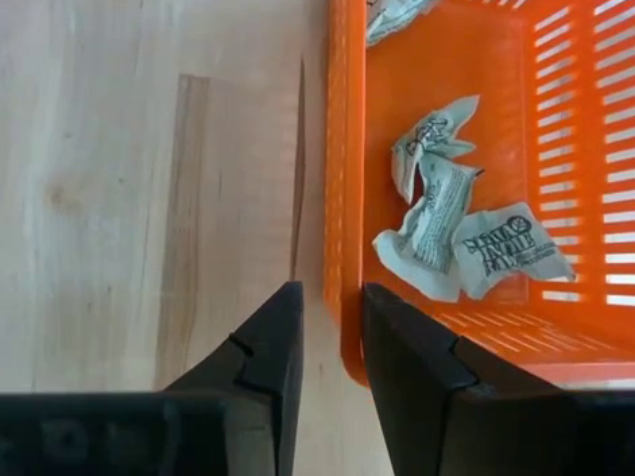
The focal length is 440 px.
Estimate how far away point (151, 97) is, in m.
0.15
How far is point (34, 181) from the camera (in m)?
0.14
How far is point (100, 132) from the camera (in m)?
0.14
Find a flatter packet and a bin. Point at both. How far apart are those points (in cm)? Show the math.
Flatter packet: at (504, 244), depth ≈ 16.0 cm
Bin: at (573, 57), depth ≈ 16.8 cm
Offset across the image ≈ 7.8 cm
Depth offset = 16.8 − 16.0 = 0.8 cm
Distance = √(offset across the image² + depth offset²) = √(7.8² + 0.8²) = 7.8 cm
